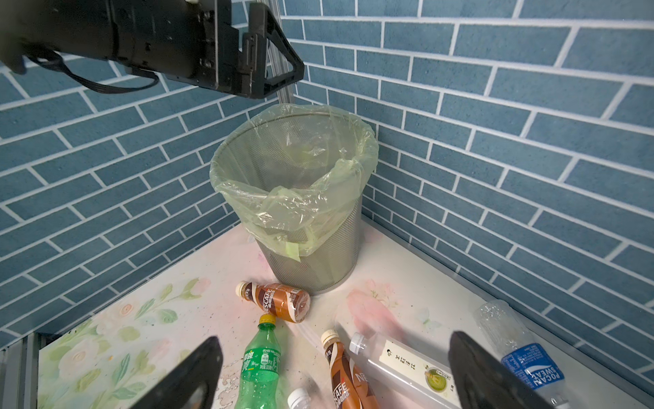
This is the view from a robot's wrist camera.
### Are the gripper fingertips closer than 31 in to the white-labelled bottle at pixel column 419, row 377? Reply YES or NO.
YES

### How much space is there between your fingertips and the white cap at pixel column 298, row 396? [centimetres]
34.6

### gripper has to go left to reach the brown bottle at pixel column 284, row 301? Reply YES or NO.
YES

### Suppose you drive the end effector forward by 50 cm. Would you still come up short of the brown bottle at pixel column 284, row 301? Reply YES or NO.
NO

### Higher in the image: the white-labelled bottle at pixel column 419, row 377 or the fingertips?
the fingertips

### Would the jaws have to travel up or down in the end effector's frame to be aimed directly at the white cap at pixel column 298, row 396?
down

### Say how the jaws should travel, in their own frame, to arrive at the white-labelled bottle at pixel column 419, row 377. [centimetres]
right by 13.2 / down by 27.2 / forward by 14.3

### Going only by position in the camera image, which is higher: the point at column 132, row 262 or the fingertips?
the point at column 132, row 262

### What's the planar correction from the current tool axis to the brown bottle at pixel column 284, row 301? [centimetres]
left by 8.7 / down by 25.0

